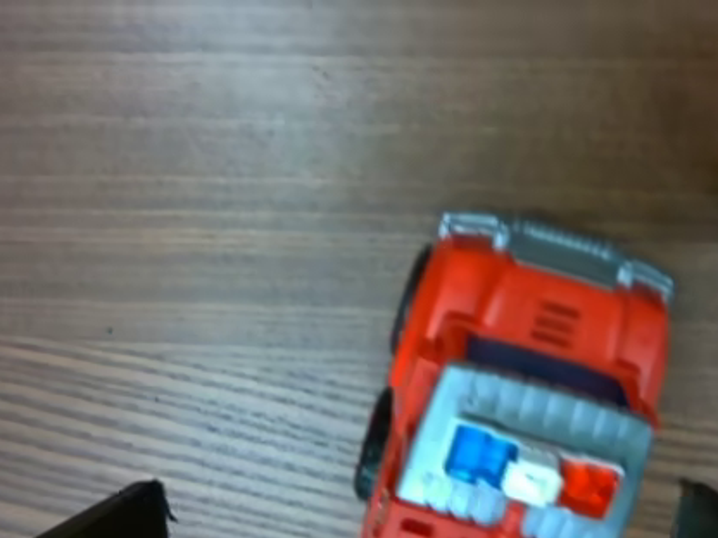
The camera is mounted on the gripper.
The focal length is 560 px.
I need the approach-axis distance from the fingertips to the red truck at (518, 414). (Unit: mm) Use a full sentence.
Projected onto the approach axis, the distance from the fingertips to the red truck at (518, 414) comes to 8 mm.

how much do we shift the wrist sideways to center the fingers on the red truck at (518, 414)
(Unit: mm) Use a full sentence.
The lateral offset of the red truck at (518, 414) from the gripper fingertips is 17 mm right.

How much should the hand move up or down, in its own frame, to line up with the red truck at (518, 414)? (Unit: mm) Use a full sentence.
Measured in the wrist cam image, the red truck at (518, 414)'s vertical distance from the end effector's aim line is 14 mm up.

